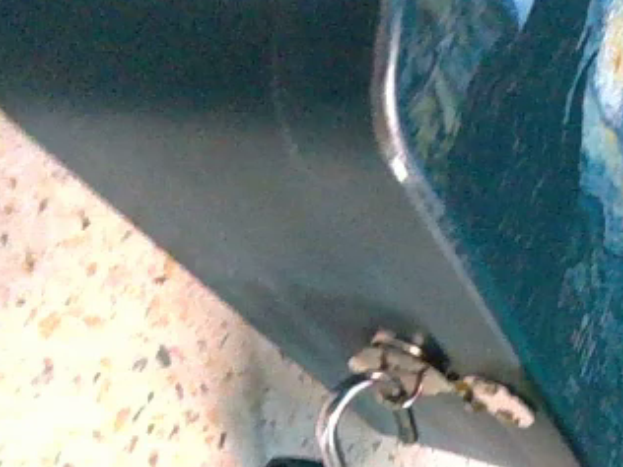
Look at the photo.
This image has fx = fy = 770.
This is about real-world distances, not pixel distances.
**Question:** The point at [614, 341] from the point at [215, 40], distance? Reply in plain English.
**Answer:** The estimated distance from the point at [215, 40] to the point at [614, 341] is 12 centimeters.

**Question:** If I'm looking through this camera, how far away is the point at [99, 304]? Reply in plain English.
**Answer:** The estimated depth of the point at [99, 304] from the camera is 15 centimeters.

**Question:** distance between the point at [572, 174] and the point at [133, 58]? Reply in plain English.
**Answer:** The straight-line distance between the point at [572, 174] and the point at [133, 58] is 7 centimeters.

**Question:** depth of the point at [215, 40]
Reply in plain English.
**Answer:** The picture puts the point at [215, 40] at a depth of 9 centimeters.

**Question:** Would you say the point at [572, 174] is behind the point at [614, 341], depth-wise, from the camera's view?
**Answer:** No.

